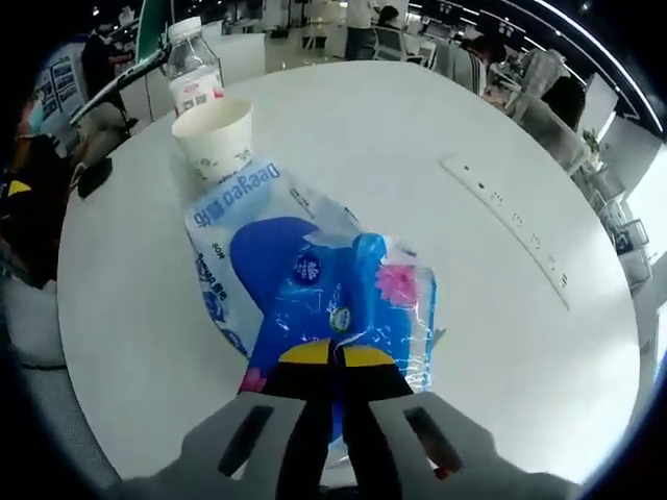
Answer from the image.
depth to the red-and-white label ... 13 centimetres.
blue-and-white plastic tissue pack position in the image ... 313,281
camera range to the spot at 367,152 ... 25 centimetres.
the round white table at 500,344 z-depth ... 14 centimetres.
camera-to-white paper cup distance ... 13 centimetres.
